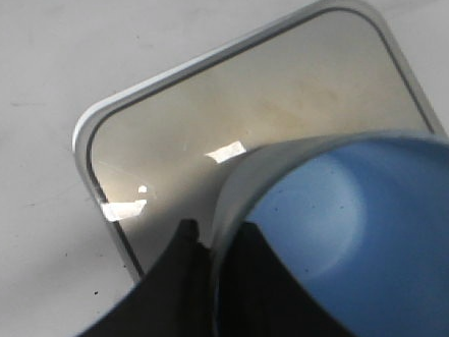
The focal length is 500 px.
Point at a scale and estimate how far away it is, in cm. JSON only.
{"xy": [263, 96], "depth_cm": 20.1}
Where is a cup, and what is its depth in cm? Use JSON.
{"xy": [395, 259], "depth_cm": 17.3}
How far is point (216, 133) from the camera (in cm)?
19.8
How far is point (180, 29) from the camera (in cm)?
24.1
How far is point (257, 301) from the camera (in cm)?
8.2
